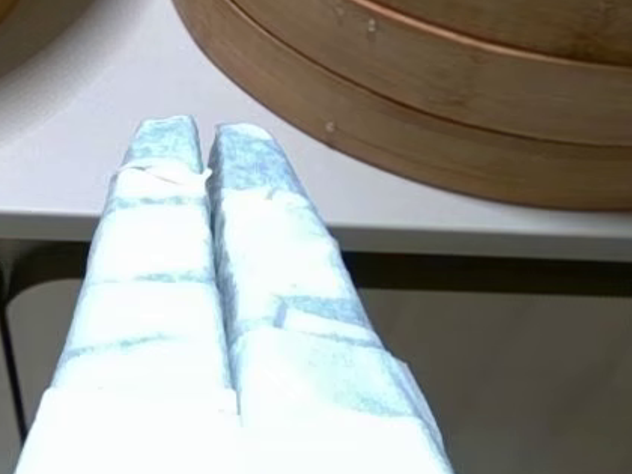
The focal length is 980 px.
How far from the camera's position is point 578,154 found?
30.9 cm

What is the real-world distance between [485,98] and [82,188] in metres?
0.124

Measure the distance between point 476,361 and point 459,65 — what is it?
0.127 meters

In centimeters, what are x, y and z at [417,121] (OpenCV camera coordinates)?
(2.9, -3.5, 30.6)

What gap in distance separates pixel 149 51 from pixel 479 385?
173mm

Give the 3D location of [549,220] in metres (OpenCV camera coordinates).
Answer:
(0.071, -0.006, 0.330)

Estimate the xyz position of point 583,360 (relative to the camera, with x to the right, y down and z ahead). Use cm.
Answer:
(9.1, 4.3, 37.3)

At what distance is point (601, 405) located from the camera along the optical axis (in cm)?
40.1

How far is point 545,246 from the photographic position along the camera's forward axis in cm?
33.0

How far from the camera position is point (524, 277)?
34.3 cm

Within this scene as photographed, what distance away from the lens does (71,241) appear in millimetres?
318

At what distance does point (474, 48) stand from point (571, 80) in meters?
0.028

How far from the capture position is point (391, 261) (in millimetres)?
337

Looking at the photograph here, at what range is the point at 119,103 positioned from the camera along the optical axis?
325 mm

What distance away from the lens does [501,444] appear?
0.425 metres

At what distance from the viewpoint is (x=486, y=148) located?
1.017ft
